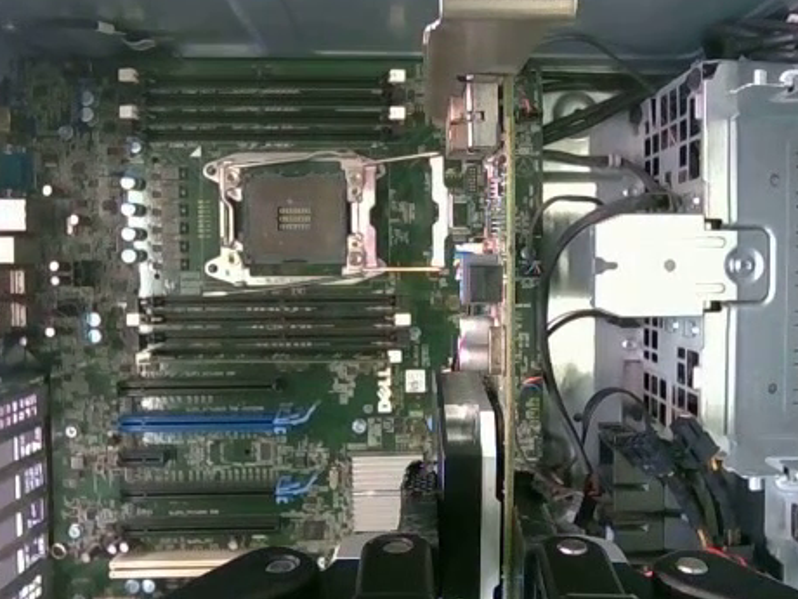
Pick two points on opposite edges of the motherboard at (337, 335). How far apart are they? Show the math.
Actual size ~ 28.7 cm
Edges: (28, 335), (531, 335)
Size in the image = 531 - 28 = 503 px
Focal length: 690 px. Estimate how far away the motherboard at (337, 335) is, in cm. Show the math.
Distance = focal length * actual size / size in the image = 690 * 28.7 / 503 = 39.4 cm
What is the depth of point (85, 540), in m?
0.39
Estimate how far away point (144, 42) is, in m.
0.36
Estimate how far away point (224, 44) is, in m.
0.37
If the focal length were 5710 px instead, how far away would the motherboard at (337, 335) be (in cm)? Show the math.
Distance = focal length * actual size / size in the image = 5710 * 28.7 / 503 = 325.8 cm
